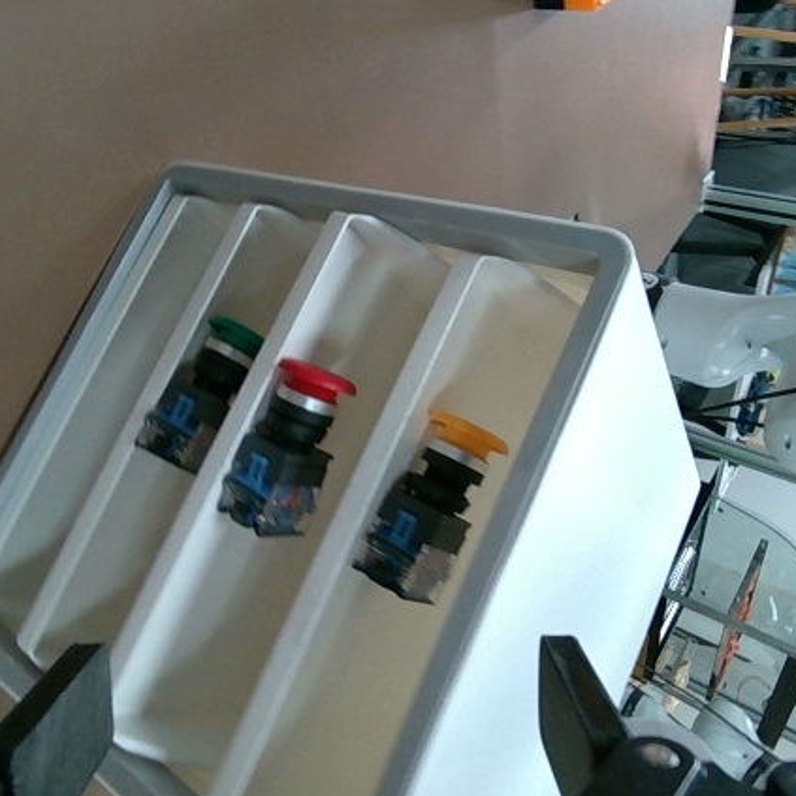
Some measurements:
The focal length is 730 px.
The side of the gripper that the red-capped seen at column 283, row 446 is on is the left.
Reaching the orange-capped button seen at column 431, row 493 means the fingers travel 3.4 centimetres to the right, 0.2 centimetres up and 14.6 centimetres forward.
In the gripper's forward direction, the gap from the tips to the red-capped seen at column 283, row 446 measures 16.1 centimetres.
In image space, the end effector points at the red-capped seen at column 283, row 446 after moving up.
